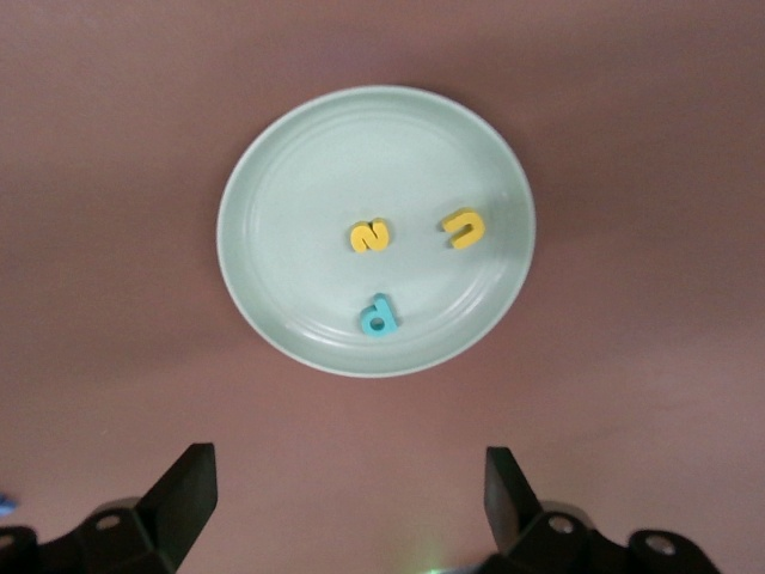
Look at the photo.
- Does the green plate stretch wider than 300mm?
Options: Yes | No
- No
